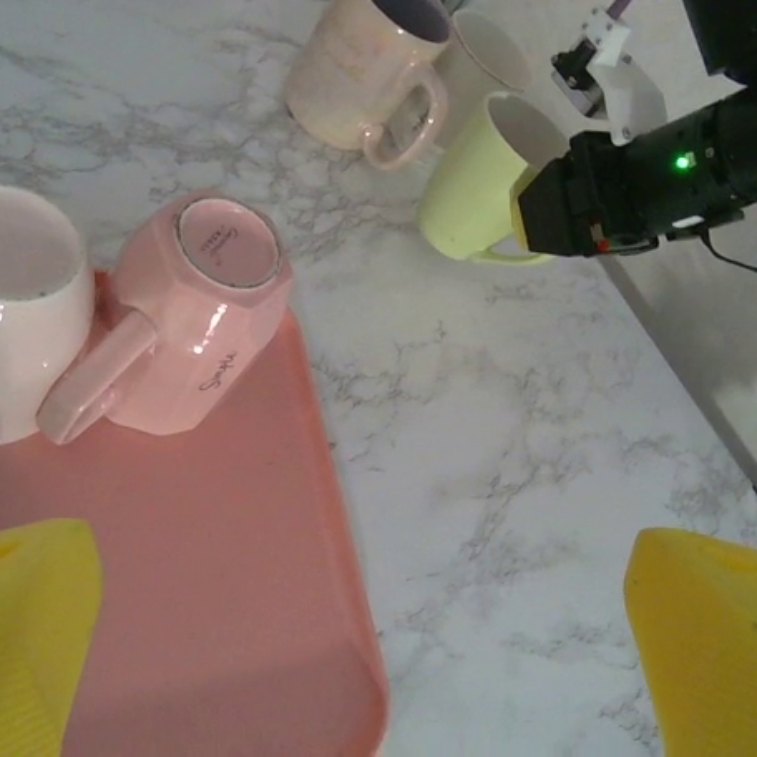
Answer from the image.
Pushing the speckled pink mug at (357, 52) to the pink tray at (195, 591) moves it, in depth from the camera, closer
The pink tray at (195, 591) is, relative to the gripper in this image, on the left.
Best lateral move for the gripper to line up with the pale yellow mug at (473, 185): right.
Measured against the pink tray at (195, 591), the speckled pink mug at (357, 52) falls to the right in the image.
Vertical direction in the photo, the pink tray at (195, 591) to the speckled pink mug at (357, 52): up.
